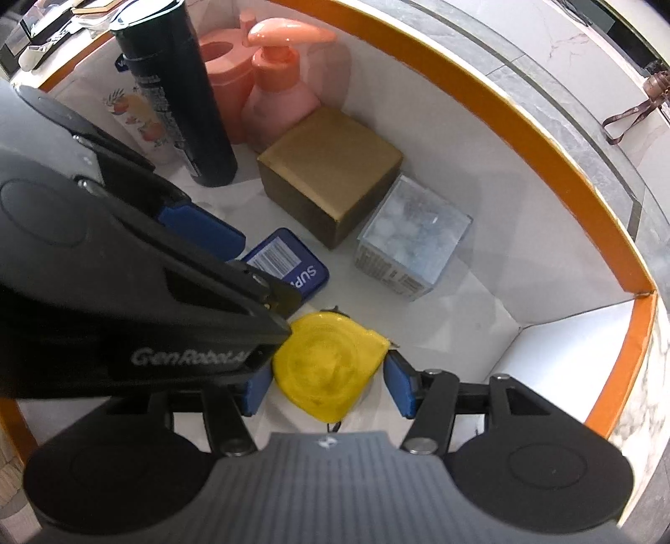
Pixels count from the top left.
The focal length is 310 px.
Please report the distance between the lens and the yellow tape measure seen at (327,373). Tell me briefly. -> It's roughly 13.5 cm from the lens.
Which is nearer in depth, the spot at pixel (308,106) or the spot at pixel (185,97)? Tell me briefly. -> Closer: the spot at pixel (185,97)
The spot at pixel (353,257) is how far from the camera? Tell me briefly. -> 18.3 cm, roughly.
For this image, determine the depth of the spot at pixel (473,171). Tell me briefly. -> Looks like 12.2 cm.
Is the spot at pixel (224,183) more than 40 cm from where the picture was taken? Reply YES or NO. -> NO.
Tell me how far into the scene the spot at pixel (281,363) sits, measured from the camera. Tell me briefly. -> Roughly 14.0 cm.
